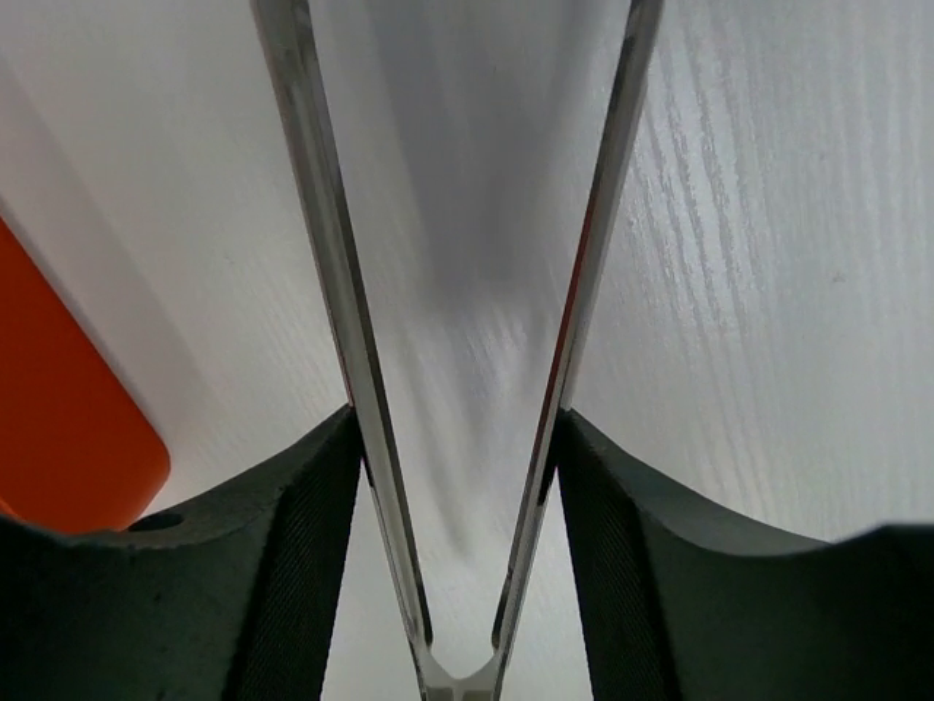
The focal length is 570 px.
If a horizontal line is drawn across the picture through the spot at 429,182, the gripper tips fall below it.
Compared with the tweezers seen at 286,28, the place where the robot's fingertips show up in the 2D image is lower.
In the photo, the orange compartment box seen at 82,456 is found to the left of the gripper.
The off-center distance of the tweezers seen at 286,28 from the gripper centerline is 39 millimeters left.
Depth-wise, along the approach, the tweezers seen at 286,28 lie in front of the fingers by 58 millimeters.
